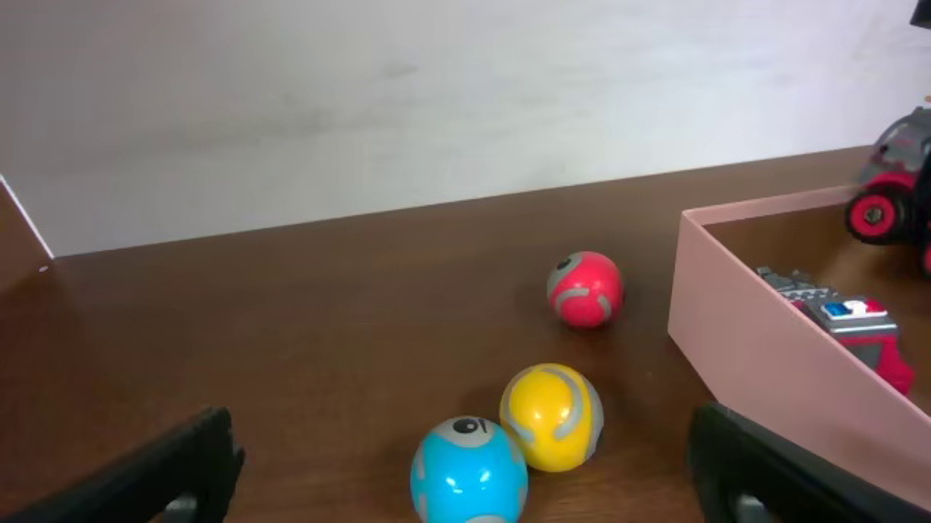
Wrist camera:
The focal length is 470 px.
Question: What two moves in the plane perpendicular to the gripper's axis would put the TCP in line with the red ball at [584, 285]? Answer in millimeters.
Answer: 86 to the right / 97 down

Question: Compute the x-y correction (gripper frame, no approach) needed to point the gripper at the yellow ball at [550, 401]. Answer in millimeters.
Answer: 44 to the right / 104 down

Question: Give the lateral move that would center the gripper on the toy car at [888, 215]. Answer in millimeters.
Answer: 236 to the right

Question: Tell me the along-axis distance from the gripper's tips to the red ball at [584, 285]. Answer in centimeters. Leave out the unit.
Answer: 23.6

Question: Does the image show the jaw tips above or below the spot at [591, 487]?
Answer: Above.

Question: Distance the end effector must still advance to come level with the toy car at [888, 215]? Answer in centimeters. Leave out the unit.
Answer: 17.7

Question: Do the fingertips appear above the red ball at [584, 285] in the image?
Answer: No.

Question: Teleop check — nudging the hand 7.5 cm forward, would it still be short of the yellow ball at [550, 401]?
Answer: Yes.

